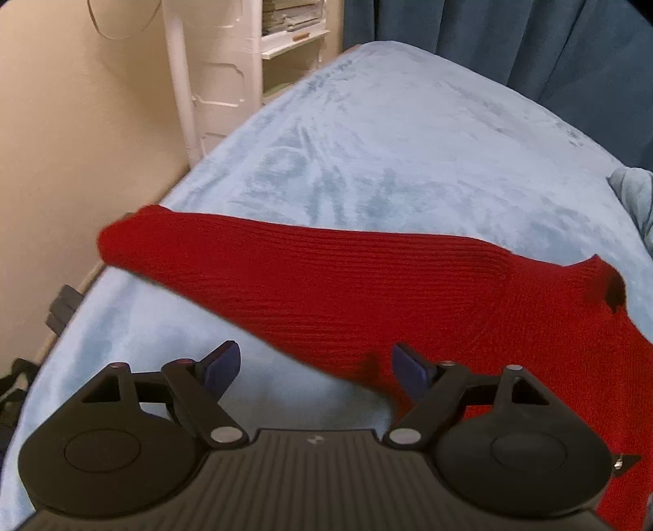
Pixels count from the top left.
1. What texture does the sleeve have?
Ribbed knit.
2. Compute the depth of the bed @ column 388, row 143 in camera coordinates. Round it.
Approximately 15 in.
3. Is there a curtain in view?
Yes, a blue one.
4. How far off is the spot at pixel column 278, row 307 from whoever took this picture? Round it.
Approximately 8 in.
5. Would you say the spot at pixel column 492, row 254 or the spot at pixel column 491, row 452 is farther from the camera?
The spot at pixel column 492, row 254.
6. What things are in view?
A red knitted garment on a bed with a light blue cover, a white shelf unit, a dark blue curtain, a beige wall and a black gripper.
